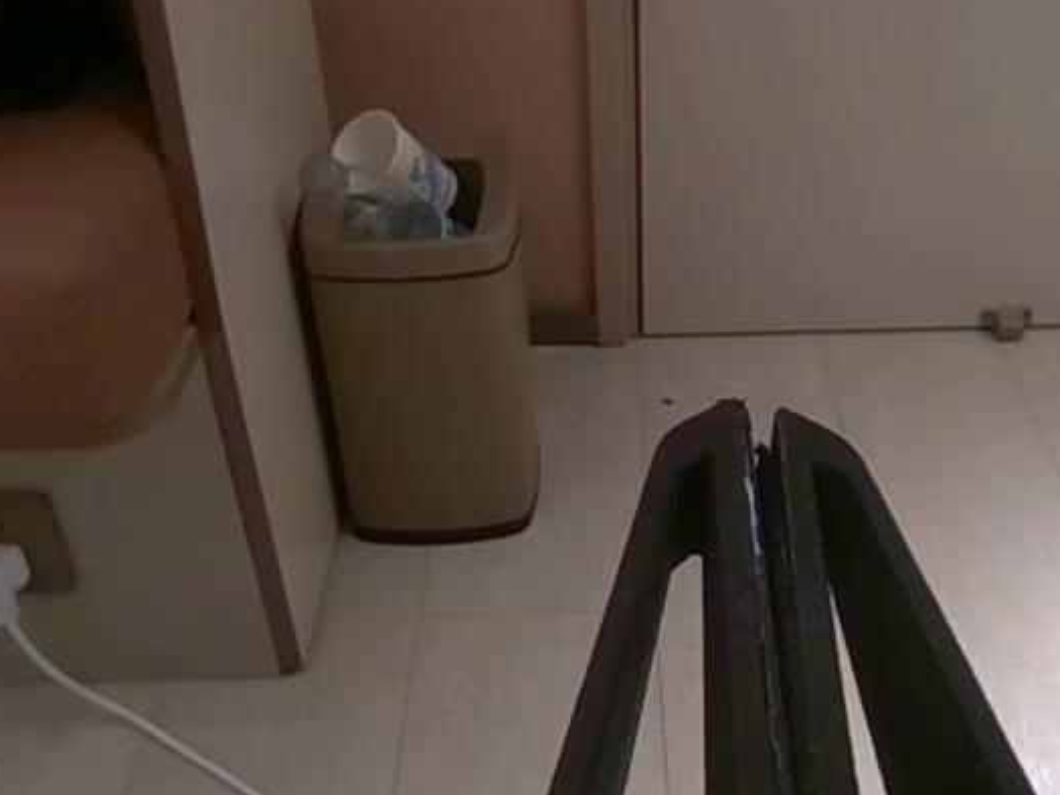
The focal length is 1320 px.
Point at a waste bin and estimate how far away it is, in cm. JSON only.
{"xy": [415, 298], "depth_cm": 101.7}
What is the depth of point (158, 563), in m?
0.964
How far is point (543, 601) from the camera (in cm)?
110.8
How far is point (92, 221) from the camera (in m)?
0.722
